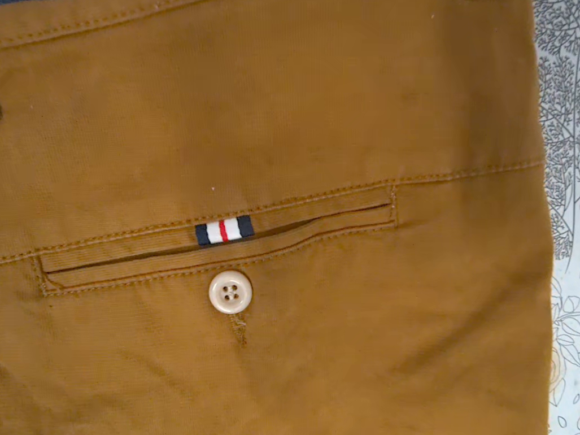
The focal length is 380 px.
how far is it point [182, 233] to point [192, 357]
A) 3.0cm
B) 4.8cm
B)
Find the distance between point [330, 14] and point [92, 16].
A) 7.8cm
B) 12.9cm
A)
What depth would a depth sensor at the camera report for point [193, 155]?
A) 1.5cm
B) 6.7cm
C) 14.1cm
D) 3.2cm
C)
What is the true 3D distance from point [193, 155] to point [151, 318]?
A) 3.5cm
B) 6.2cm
B)
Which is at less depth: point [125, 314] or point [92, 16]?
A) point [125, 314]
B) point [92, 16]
B)
